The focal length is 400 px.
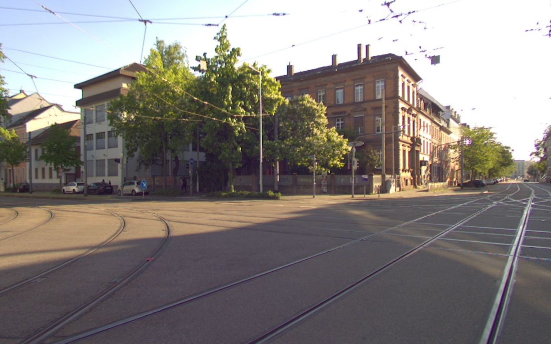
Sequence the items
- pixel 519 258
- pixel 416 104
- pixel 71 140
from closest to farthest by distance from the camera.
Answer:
pixel 519 258 → pixel 71 140 → pixel 416 104

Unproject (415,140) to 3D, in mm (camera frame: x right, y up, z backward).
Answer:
(18566, 4090, -54693)

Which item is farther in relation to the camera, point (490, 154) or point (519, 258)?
point (490, 154)

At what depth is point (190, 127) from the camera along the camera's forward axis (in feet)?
116

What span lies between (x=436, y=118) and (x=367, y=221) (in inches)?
2718

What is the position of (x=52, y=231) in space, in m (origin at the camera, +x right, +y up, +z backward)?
(-7.09, -1.84, -12.20)

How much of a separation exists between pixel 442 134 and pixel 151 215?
72.2 metres

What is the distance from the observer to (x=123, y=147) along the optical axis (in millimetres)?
50715

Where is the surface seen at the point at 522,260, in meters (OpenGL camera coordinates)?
(4.55, -1.59, -7.69)

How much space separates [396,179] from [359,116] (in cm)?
988

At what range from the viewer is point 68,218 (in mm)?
16875

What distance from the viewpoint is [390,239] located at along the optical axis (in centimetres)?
1015

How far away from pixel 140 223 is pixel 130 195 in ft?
90.6

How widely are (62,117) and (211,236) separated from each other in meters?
76.3

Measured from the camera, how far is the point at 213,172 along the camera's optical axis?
130ft

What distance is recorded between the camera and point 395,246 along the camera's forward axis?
29.7 feet

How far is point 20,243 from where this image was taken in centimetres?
946

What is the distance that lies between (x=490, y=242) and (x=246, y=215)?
33.6 feet

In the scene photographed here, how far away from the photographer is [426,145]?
209ft

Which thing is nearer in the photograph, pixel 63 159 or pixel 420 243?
pixel 420 243

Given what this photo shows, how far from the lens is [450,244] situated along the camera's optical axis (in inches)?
372

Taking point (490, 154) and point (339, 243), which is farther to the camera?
point (490, 154)

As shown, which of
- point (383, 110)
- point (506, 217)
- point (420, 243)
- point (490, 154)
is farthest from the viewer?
point (490, 154)
